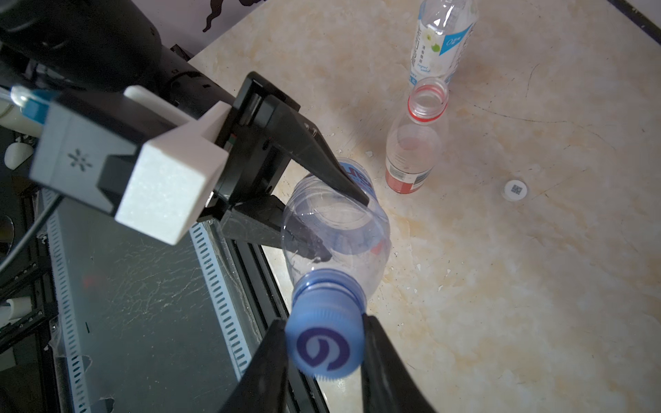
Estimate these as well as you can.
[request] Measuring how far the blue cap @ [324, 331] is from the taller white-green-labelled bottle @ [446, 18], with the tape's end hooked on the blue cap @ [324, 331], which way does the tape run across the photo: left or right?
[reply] Right.
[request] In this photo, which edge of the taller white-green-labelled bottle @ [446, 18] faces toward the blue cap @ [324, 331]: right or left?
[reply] Left.
